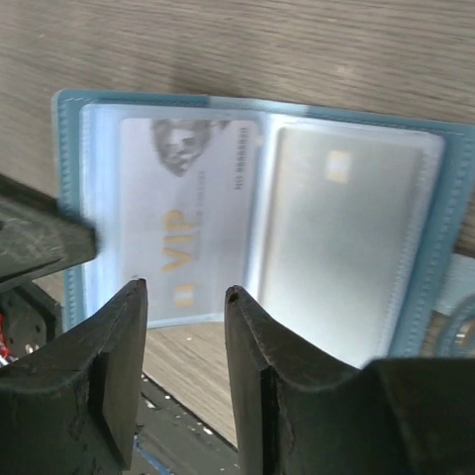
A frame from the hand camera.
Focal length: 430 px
Is it true that advancing the gripper 1 inch would make its fingertips overshoot the whitish-grey credit card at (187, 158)? Format: JSON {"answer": false}
For a robot that picked up the card holder at (292, 200), which way would it carry it to reach the whitish-grey credit card, left or right in the frame? Format: JSON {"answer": "left"}
i'm wondering: would 1 inch forward leave the fingertips short of the card holder at (292, 200)? Format: JSON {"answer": true}
